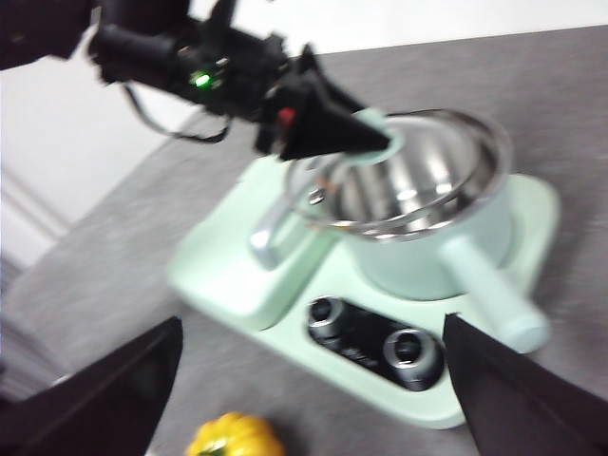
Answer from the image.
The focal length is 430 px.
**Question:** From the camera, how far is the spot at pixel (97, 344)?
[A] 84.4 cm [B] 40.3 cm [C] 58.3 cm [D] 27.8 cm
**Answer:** [C]

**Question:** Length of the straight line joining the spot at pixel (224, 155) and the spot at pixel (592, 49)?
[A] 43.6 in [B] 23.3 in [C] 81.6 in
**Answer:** [B]

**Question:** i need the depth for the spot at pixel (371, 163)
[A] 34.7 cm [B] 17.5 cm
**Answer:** [A]

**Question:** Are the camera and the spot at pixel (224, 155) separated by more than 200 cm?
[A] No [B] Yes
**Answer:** [A]

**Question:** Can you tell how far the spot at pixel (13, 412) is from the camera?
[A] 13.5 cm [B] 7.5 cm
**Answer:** [B]

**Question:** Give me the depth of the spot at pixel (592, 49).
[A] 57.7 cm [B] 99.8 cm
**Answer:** [A]

